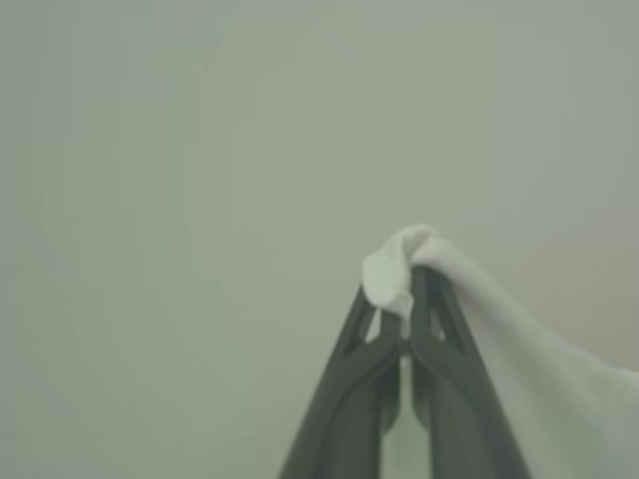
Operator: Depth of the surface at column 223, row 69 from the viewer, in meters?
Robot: 0.31 m
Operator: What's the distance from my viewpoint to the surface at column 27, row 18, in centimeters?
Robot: 37 cm
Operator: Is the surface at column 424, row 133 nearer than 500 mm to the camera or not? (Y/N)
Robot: Y
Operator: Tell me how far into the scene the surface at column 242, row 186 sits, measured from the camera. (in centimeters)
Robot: 31 cm
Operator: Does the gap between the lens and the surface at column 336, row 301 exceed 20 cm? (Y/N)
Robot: Y
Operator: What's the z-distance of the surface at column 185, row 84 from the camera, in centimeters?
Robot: 31 cm
